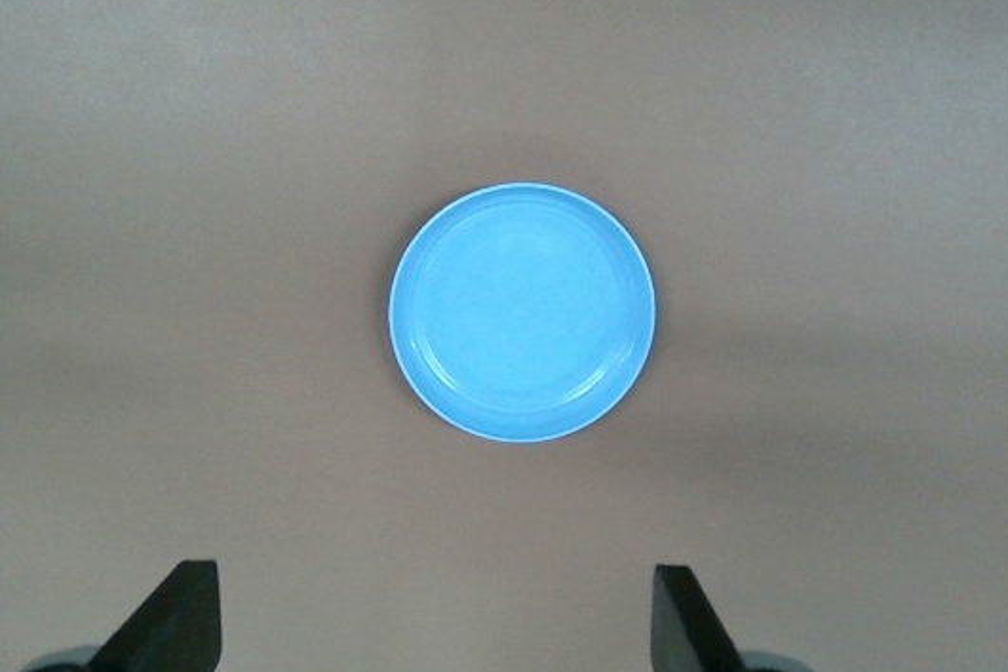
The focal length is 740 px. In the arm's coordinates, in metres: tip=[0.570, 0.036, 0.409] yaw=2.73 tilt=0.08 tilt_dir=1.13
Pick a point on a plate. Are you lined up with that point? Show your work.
Plate: at (522, 296)
Going straight down, the gripper lands at: (472, 287)
Offset right in the image ≈ 0.038 m
Offset up in the image ≈ -0.007 m
Image right, in the arm's axes = (cos(yaw), sin(yaw)) = (cos(2.73), sin(2.73)) = (-0.916, 0.400)
Image up, in the arm's axes = (-sin(yaw), cos(yaw)) = (-0.400, -0.916)
Move = offset right · image right + offset up · image up = 0.038 · (-0.916, 0.400) + (-0.007) · (-0.400, -0.916) = (-0.032, 0.022) m
Goal = tip + move = (0.570, 0.036) + (-0.032, 0.022) = (0.538, 0.058) m
Length of the move = √((-0.032)² + 0.022²) = 0.039 m
Lined up (within 0.02 m)? 0.039 ≥ 0.02, so no
